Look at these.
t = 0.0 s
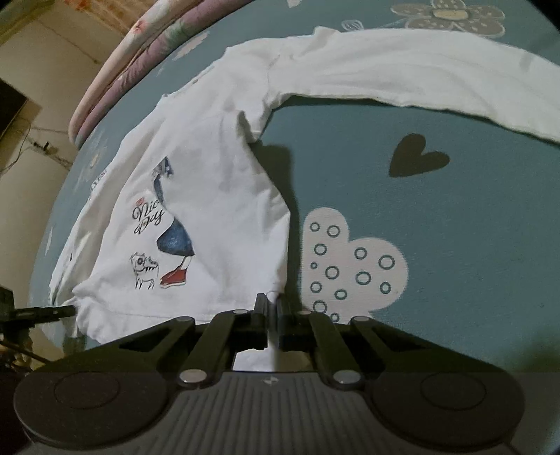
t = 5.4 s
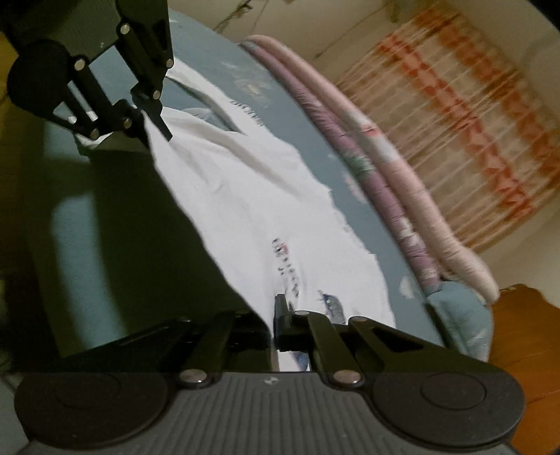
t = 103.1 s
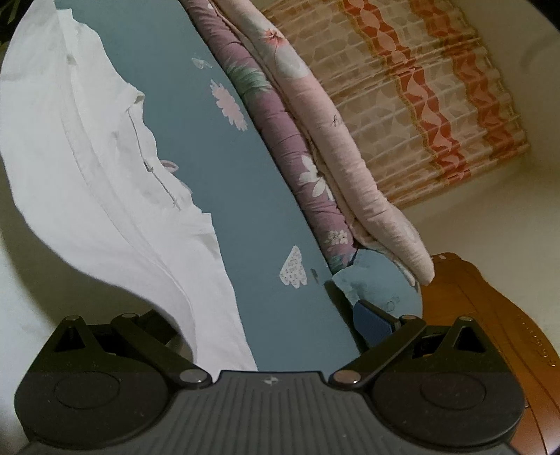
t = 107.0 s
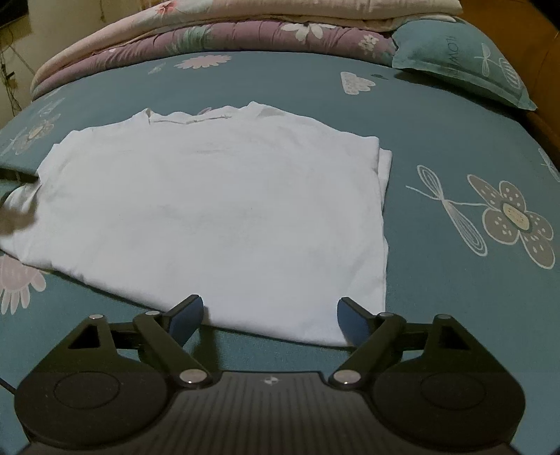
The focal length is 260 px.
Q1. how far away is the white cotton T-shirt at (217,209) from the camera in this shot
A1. 223 mm.

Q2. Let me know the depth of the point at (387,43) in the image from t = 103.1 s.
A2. 1589 mm.

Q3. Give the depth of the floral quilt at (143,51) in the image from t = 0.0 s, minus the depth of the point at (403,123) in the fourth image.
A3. 415 mm.

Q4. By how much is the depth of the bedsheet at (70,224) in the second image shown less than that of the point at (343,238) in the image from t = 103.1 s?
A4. 558 mm.

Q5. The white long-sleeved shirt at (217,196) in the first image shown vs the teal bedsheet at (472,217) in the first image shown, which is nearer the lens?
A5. The teal bedsheet.

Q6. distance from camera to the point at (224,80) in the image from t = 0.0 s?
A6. 341 mm.

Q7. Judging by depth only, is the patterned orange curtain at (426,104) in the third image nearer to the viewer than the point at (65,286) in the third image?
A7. No.

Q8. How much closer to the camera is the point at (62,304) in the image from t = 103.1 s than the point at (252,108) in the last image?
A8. 221 mm.

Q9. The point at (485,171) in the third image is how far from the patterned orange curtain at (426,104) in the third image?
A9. 848 mm.

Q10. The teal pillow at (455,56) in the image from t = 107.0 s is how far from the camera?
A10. 401 mm.

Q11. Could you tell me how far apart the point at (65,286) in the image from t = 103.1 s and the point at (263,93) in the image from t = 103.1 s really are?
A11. 687 mm.

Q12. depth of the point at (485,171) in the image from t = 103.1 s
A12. 1746 mm.

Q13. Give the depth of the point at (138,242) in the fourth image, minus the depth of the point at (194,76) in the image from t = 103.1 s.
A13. -232 mm.

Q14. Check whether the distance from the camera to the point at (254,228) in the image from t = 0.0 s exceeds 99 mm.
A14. Yes.

